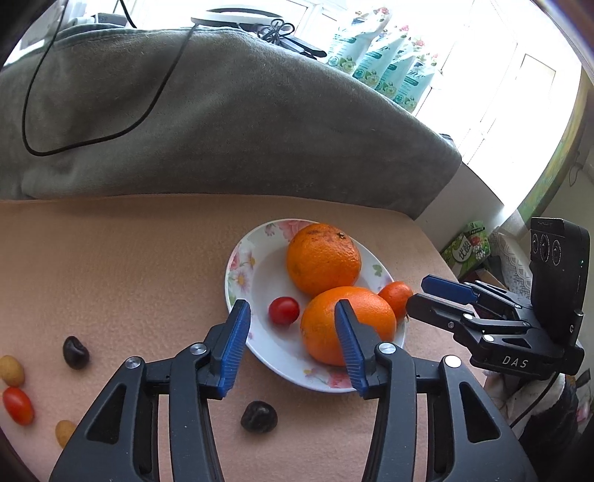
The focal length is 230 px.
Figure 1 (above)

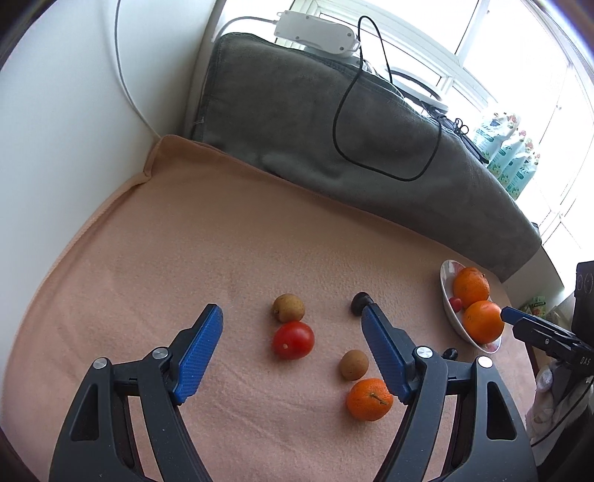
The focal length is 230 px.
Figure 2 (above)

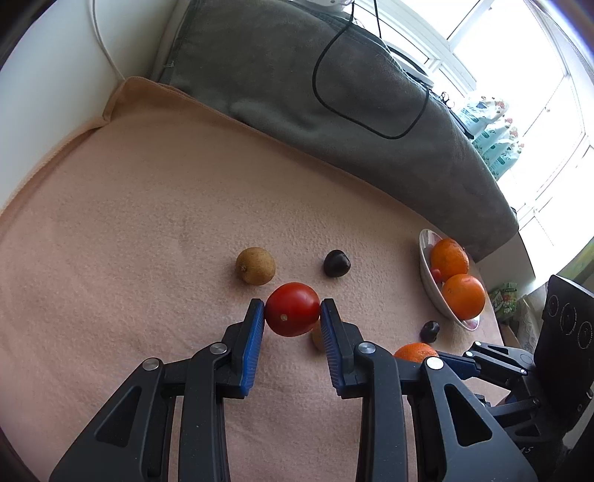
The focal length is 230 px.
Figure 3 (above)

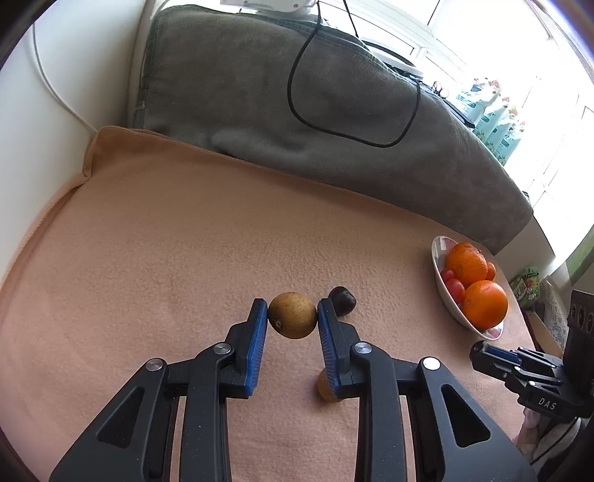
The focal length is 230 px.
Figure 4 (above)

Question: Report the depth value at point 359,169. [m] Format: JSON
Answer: {"result_m": 0.269}

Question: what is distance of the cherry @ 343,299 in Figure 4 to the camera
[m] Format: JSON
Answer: {"result_m": 0.177}

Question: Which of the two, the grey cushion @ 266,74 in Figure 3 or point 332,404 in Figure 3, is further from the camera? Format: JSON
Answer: {"result": "grey cushion @ 266,74 in Figure 3"}

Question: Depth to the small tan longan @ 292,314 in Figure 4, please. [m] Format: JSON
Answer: {"result_m": 0.109}

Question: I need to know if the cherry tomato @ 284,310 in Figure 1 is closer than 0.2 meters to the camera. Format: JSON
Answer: {"result": true}

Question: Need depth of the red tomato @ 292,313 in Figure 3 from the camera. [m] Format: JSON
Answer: {"result_m": 0.115}

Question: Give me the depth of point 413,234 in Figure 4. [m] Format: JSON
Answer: {"result_m": 0.317}

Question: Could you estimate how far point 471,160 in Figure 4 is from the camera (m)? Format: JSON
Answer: {"result_m": 0.258}

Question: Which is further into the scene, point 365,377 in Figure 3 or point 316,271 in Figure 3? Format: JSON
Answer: {"result": "point 316,271 in Figure 3"}

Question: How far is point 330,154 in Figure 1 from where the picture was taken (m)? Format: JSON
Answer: {"result_m": 0.264}

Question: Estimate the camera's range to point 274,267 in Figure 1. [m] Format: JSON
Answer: {"result_m": 0.219}

